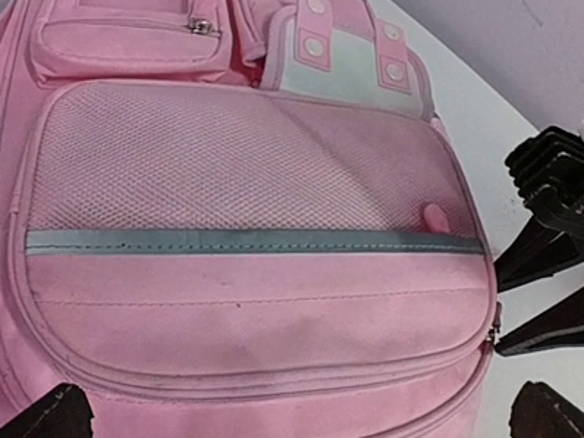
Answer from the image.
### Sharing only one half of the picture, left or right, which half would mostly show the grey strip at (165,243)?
left

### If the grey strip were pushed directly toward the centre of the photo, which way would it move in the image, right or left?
right

